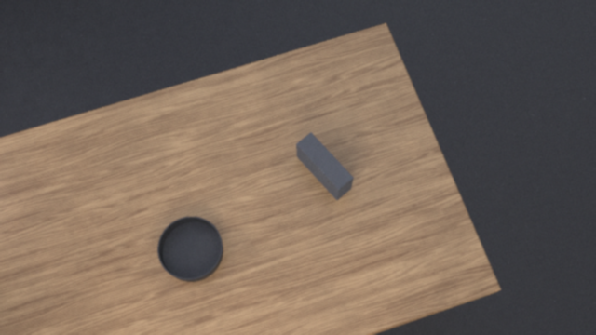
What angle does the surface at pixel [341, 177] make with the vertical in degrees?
Around 90°.
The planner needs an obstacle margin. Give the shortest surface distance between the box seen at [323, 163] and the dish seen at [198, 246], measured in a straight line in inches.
Around 7.2 inches.
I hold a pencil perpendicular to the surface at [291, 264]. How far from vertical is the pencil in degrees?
Around 0°.
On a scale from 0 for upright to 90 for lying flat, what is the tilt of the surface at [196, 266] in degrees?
Around 90°.
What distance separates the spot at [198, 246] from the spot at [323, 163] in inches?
Around 9.6 inches.
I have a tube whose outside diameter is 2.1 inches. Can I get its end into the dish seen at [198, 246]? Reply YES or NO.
YES.
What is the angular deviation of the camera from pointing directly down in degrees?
Around 19°.
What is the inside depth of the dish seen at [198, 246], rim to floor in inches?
Around 1.0 inches.
